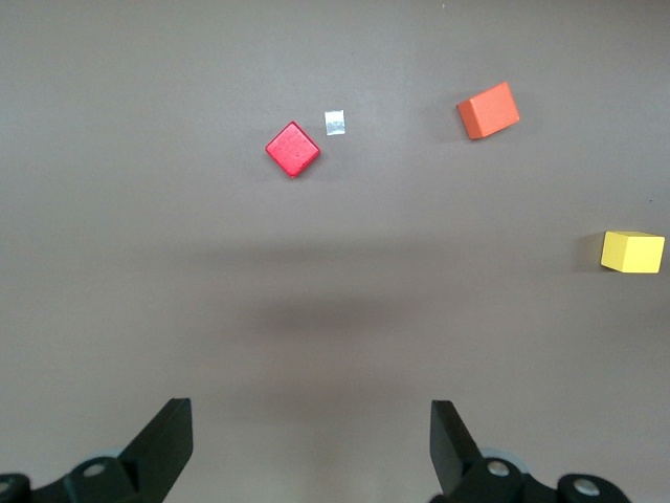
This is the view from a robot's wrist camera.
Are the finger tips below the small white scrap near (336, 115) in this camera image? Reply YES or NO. YES.
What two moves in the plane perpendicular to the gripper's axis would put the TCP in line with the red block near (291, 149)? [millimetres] Go 47 mm to the left and 162 mm up.
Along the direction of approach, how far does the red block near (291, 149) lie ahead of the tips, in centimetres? Approximately 34.4 cm.
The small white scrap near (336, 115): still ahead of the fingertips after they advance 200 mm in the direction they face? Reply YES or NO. YES
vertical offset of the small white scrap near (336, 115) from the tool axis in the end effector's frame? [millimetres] Move 211 mm up.
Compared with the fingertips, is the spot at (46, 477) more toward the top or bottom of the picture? The spot at (46, 477) is closer to the bottom edge than the fingertips.
